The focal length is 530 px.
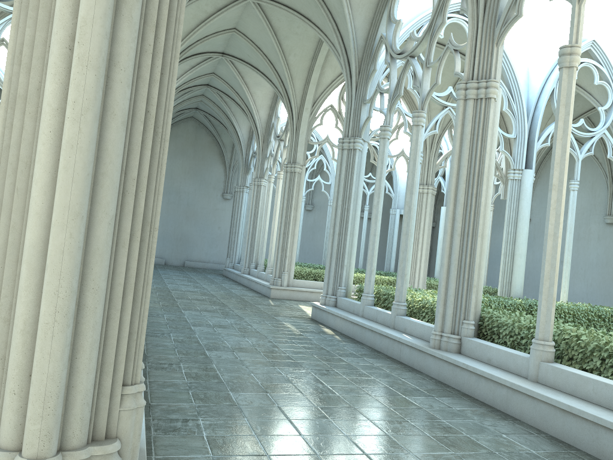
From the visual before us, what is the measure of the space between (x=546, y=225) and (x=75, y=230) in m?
5.17

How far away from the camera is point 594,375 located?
17.0ft

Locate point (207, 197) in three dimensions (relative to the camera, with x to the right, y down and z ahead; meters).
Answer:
(-5.22, -1.72, 28.00)

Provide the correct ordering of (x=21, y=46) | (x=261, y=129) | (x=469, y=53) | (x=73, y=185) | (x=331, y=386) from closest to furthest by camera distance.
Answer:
(x=73, y=185) < (x=21, y=46) < (x=331, y=386) < (x=469, y=53) < (x=261, y=129)

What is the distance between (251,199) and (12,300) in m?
18.4

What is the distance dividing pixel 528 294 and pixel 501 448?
2104cm

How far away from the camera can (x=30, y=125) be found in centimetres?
219

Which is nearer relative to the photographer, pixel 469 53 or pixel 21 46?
pixel 21 46

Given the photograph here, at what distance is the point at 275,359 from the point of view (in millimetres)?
7132

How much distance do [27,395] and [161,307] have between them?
9146 mm

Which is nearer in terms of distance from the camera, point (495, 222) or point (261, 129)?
point (261, 129)

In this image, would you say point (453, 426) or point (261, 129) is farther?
point (261, 129)

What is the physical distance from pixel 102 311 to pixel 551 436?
451cm

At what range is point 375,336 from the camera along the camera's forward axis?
8820mm

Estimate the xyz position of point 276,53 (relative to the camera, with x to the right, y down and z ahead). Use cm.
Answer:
(-87, -509, 1534)

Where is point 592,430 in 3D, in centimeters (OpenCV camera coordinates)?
(249, 174, 463)

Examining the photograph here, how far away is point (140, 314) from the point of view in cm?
240

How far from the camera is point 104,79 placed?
2.17m

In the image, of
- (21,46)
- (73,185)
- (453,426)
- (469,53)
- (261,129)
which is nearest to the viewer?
(73,185)

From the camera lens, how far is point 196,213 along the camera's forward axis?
27.8 m

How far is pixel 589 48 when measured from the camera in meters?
13.8

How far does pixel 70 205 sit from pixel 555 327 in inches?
226

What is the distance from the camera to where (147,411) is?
4456mm
